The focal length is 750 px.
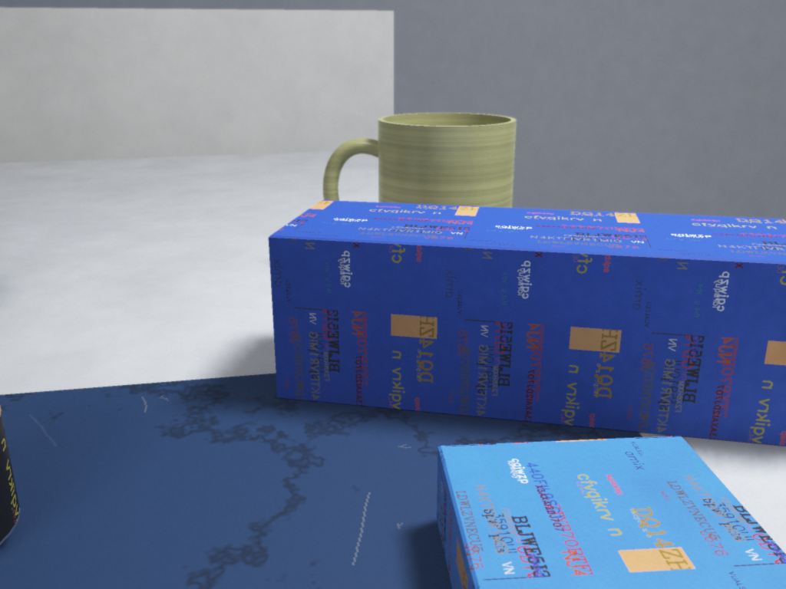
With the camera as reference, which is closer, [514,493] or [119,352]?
[514,493]

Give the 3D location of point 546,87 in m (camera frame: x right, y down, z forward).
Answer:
(0.581, -0.785, 2.836)

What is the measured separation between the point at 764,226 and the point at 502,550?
201 mm

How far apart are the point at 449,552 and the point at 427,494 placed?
0.04 meters

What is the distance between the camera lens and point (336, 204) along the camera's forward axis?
352mm

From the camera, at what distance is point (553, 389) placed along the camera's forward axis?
0.29 meters

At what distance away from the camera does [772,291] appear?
0.866 ft

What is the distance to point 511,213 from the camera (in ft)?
1.09

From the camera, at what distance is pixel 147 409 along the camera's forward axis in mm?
311

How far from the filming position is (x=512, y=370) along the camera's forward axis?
0.963ft

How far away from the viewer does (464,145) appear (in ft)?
1.38

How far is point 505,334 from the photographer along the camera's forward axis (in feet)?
0.95

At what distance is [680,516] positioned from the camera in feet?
0.64

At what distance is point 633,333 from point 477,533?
12.2 centimetres

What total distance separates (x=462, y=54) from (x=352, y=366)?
8.954 ft

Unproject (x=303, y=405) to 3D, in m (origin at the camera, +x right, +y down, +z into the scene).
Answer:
(-0.038, 0.047, 0.314)

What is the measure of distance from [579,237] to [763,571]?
147 millimetres

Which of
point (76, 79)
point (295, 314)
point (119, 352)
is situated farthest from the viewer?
point (76, 79)

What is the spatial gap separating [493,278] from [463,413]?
5.9cm

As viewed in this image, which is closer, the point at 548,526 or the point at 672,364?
the point at 548,526

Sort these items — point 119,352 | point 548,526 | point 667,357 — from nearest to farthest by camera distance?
point 548,526 → point 667,357 → point 119,352

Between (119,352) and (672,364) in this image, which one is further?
(119,352)

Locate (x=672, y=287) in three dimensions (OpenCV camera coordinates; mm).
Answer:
(101, -3, 271)
